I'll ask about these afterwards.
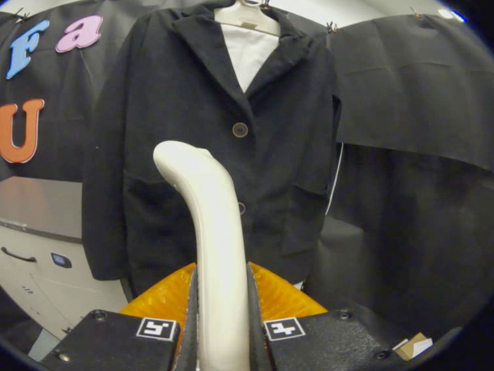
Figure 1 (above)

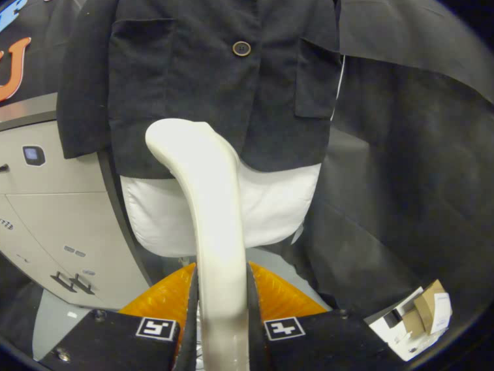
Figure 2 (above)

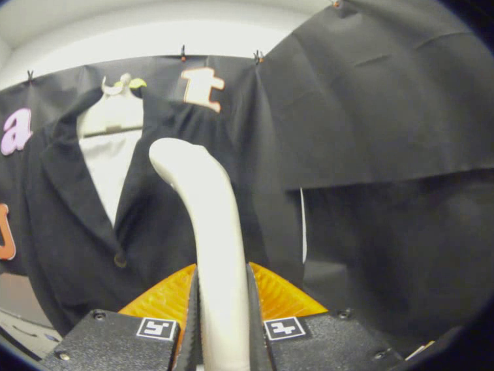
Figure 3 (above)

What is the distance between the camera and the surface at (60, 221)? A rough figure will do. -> around 0.22 metres
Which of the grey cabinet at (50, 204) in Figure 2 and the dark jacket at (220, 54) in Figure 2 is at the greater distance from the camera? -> the grey cabinet
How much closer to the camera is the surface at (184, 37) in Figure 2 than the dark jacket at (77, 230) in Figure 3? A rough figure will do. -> 0.05 metres
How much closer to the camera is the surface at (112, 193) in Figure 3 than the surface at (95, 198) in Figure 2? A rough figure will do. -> 0.04 metres
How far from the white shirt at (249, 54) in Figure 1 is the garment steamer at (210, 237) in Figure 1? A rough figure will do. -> around 0.33 metres
